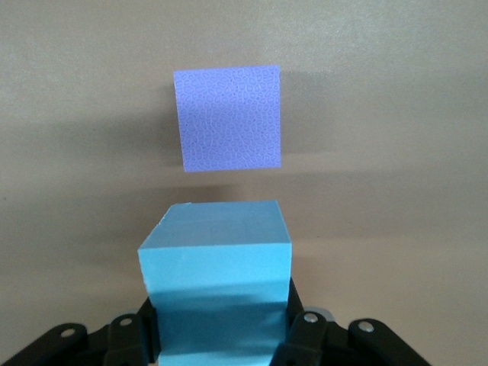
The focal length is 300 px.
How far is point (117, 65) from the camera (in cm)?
21.8
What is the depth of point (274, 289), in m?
0.125
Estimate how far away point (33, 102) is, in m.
0.227
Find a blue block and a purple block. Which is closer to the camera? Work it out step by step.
Blue block: pixel (216, 255), depth: about 12.0 cm
Purple block: pixel (228, 118), depth: about 17.1 cm
Depths: 12.0 < 17.1
Closer to the camera: blue block
